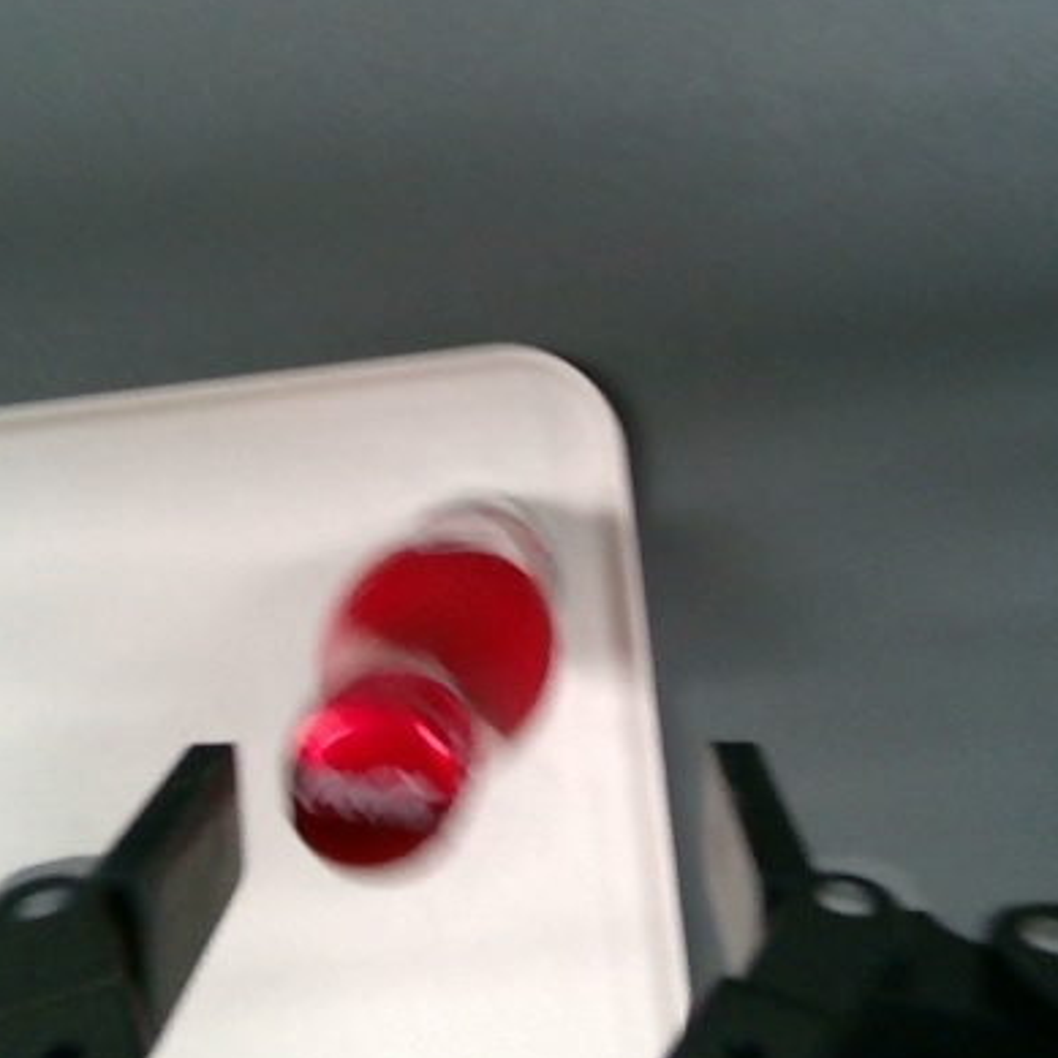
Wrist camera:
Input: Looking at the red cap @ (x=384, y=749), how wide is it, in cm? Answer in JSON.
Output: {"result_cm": 2.6}
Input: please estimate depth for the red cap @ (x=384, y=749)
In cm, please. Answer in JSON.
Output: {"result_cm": 15.6}
